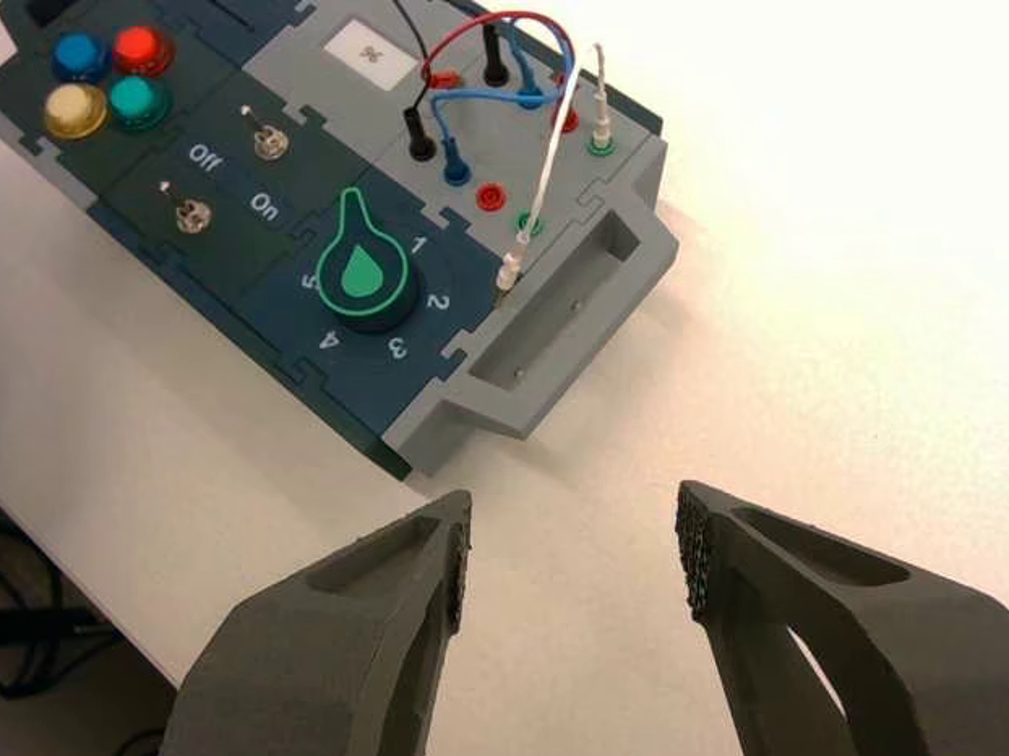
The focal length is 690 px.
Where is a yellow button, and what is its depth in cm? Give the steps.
Location: (73, 109)
Opposite edges: (76, 85), (76, 138)
Size in pixels = 138 - 85 = 53 px
Real size: about 2.8 cm
Distance from the camera = focal length * real size / size in pixels = 690 * 2.8 / 53 = 36.5 cm
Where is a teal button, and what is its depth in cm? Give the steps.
Location: (141, 101)
Opposite edges: (128, 77), (152, 125)
Size in pixels = sqrt((152 - 128)^2 + (125 - 77)^2) = 54 px
Real size: about 2.9 cm
Distance from the camera = focal length * real size / size in pixels = 690 * 2.9 / 54 = 37.1 cm
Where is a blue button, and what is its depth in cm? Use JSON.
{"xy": [78, 52], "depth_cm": 36.7}
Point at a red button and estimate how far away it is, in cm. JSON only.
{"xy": [141, 44], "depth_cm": 36.6}
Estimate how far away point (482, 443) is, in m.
0.392
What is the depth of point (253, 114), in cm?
35.6
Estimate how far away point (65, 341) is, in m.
0.425
